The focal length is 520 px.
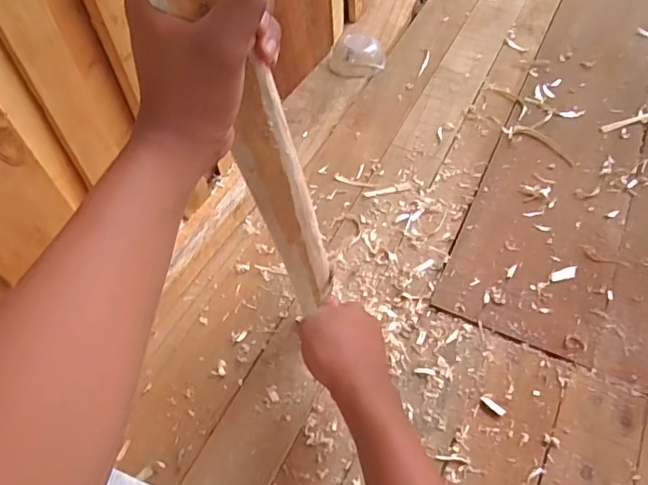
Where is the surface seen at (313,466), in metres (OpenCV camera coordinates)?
(-0.011, 0.235, 0.546)

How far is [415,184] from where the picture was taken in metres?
0.75

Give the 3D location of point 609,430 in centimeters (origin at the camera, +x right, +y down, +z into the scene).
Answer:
(29.7, 19.6, 54.2)

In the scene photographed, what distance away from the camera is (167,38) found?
0.903ft

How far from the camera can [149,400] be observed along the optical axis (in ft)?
1.90

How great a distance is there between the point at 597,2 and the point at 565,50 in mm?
180

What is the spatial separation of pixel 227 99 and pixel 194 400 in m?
0.40

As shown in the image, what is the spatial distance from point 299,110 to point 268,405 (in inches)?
18.87

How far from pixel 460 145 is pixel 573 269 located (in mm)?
250

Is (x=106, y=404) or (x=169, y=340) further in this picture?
(x=169, y=340)

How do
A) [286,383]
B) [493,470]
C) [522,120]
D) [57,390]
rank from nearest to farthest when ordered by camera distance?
[57,390]
[493,470]
[286,383]
[522,120]

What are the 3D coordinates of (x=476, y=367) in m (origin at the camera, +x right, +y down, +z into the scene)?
(0.174, 0.142, 0.592)

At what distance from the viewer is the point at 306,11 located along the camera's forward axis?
0.83m

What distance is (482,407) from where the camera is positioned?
56.7cm

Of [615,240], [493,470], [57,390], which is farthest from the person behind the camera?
[615,240]

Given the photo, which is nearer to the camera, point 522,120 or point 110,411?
point 110,411

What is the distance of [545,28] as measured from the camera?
37.78 inches

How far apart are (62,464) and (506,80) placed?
2.805 feet

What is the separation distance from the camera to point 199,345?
619 millimetres

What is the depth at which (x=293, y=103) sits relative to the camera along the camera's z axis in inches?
33.80

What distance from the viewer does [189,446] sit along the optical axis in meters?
0.56

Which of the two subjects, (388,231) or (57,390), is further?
(388,231)

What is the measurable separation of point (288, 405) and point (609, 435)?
1.106 feet
